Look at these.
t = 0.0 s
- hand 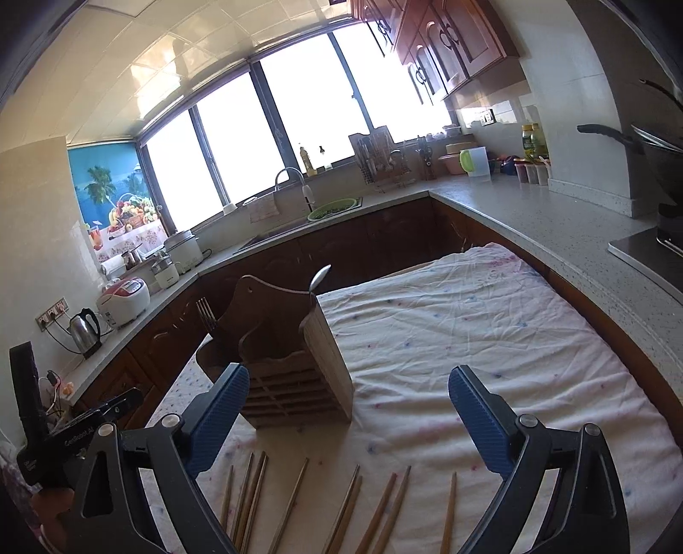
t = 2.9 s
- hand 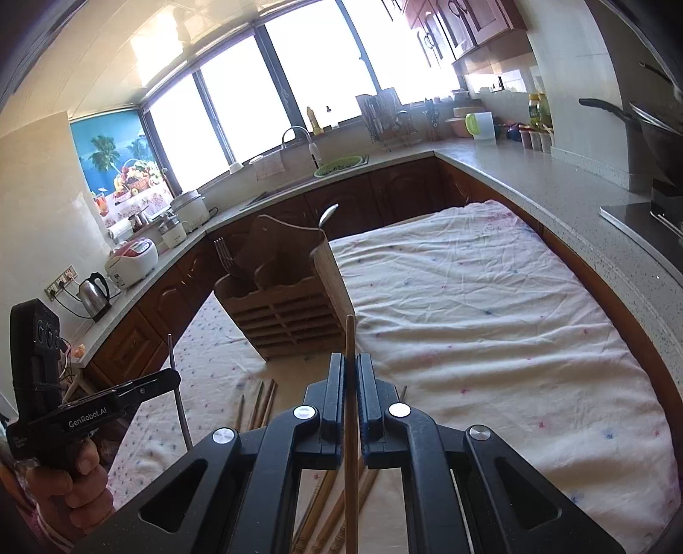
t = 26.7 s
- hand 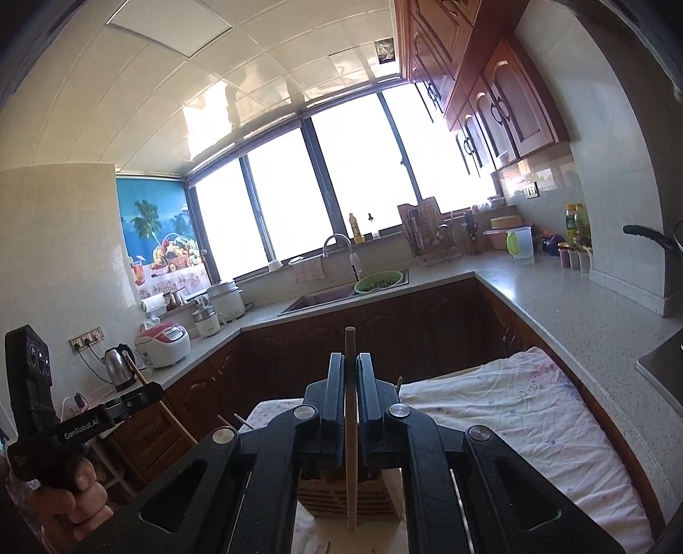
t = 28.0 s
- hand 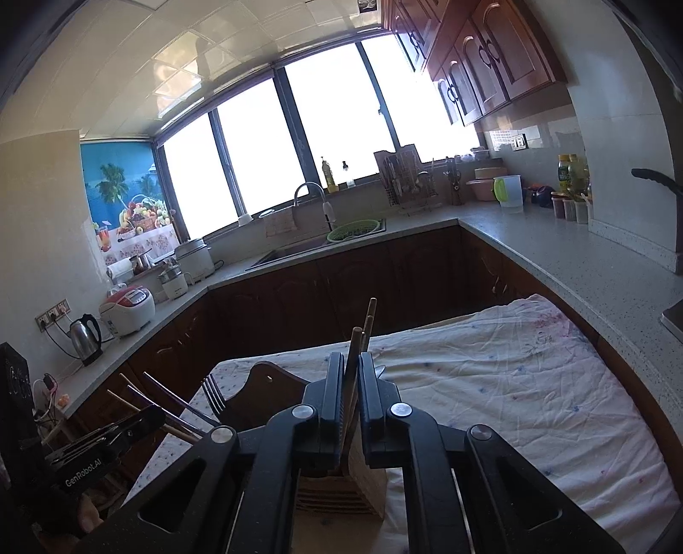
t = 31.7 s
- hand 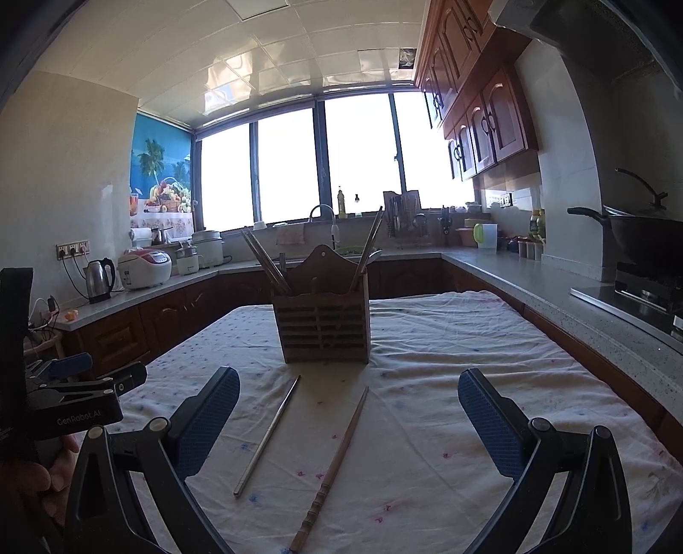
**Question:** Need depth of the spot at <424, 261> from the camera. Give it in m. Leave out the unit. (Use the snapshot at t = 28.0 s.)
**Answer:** 1.20

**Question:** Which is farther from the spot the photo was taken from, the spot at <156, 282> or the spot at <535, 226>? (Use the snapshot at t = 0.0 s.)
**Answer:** spot at <156, 282>

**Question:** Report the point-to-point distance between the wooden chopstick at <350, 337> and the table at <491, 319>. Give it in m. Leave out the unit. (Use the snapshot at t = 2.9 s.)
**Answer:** 0.23

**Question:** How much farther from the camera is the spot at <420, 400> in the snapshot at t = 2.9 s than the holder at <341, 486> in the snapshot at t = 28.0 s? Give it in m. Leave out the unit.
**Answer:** 0.08

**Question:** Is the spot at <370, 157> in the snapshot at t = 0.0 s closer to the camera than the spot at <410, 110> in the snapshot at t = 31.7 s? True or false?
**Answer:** True

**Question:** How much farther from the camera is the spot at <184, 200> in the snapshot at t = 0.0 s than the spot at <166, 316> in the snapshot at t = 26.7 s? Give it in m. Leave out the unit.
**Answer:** 0.41

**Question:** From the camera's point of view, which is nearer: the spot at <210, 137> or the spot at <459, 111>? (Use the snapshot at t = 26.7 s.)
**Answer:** spot at <459, 111>

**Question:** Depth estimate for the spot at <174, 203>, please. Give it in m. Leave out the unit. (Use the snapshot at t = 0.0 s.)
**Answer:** 1.97

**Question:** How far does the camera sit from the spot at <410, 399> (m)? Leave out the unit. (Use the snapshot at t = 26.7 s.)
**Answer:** 0.53

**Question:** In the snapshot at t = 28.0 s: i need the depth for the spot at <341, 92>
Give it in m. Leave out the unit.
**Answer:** 1.52

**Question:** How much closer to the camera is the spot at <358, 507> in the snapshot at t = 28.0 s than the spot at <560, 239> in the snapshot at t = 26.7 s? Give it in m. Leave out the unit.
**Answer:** 0.74

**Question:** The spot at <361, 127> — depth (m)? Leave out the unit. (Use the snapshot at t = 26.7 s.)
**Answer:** 1.79

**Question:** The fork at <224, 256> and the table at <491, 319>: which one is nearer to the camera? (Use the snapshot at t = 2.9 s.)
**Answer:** table

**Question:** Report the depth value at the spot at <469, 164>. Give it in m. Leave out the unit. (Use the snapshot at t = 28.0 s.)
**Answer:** 1.41

